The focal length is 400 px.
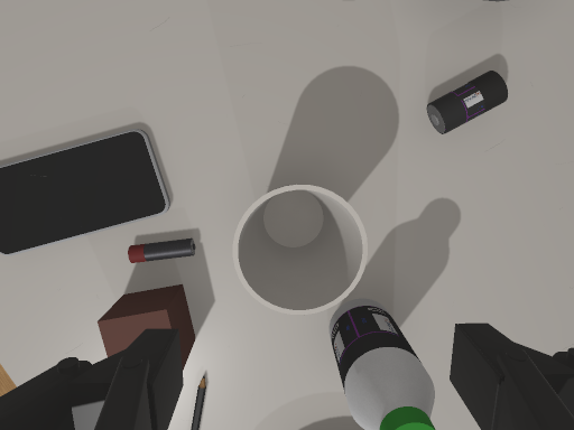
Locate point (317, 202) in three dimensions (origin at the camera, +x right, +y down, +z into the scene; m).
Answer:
(0.025, -0.010, 0.321)

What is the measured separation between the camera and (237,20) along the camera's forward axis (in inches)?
11.70

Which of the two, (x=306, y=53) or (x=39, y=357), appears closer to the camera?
(x=306, y=53)

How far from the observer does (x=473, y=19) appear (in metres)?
0.30

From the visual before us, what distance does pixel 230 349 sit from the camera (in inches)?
13.69

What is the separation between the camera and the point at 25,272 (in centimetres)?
33.0

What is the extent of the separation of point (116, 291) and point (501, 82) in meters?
0.34

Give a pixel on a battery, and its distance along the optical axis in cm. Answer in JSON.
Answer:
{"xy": [161, 250], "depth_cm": 31.5}

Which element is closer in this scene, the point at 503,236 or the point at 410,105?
the point at 410,105

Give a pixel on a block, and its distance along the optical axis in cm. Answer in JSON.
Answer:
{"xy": [147, 316], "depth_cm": 28.6}

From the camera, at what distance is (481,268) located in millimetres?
339

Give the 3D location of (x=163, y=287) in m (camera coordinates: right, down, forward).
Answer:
(-0.104, 0.060, 0.335)

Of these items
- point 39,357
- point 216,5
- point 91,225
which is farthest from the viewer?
point 39,357

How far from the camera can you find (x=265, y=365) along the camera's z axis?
351 mm

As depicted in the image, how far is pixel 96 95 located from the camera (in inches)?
12.00

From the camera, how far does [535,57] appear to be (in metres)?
0.31

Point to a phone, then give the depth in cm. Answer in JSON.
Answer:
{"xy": [80, 192], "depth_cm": 31.0}

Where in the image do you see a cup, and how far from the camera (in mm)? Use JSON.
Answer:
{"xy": [299, 249], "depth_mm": 323}

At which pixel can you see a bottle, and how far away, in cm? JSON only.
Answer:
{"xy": [380, 370], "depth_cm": 24.5}

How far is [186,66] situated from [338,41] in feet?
0.38

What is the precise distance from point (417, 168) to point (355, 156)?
5.1 cm

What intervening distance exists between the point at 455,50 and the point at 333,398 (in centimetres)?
30.7
